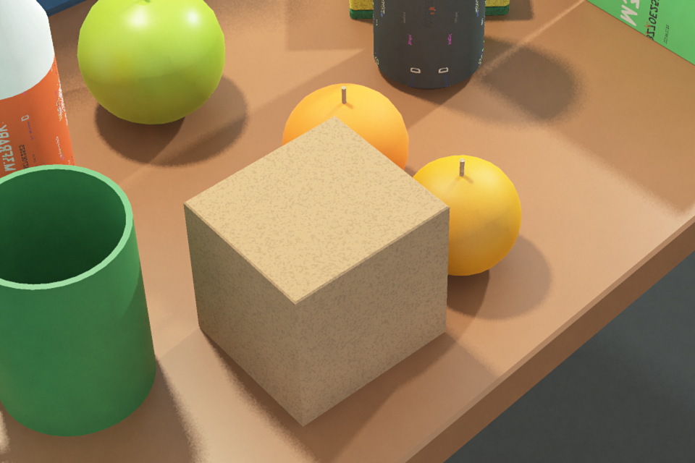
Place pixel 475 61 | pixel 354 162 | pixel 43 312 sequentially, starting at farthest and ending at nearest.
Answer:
pixel 475 61 → pixel 354 162 → pixel 43 312

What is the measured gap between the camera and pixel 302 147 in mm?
825

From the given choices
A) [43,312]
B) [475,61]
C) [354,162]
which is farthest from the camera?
[475,61]

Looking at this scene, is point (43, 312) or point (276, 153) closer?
point (43, 312)

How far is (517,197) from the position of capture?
86.8 centimetres

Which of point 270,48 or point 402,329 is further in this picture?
point 270,48

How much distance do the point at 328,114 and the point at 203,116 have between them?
0.116 m

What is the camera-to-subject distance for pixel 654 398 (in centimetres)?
190.8

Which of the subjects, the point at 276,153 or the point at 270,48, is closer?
the point at 276,153

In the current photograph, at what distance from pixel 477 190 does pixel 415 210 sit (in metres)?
0.066

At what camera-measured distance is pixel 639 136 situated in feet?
3.141

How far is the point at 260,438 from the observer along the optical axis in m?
0.817

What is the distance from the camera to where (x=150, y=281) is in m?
0.888

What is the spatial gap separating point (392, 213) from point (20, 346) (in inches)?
7.08

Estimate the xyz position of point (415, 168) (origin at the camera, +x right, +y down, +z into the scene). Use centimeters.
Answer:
(3.7, -3.5, 94.3)

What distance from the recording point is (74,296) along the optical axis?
29.65 inches

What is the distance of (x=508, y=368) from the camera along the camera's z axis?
0.844 meters

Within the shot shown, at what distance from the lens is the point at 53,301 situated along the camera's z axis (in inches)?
29.56

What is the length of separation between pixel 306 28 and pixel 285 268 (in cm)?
29.3

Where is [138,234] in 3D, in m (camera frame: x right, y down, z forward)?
(-0.111, 0.002, 0.912)

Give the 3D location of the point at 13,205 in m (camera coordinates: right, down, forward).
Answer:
(-0.156, -0.012, 0.804)

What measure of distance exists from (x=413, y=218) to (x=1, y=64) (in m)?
0.207

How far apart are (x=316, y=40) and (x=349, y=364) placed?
0.888 ft
